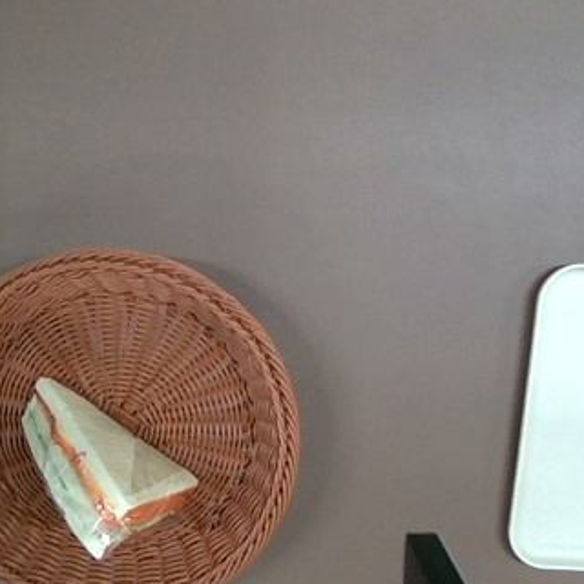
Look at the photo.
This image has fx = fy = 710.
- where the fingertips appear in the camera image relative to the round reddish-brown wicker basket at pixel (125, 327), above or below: below
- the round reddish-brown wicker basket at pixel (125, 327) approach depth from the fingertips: 41 cm
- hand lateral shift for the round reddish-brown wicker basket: 12 cm to the left
